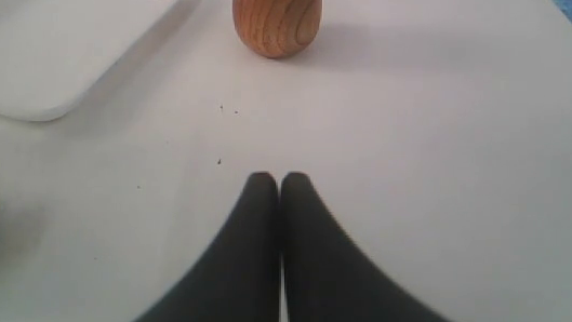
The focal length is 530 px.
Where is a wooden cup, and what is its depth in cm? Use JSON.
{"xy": [278, 0], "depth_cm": 41.6}
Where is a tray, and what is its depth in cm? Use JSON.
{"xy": [63, 27], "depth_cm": 49.4}
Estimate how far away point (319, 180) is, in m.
0.34
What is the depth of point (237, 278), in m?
0.08
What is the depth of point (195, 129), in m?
0.38
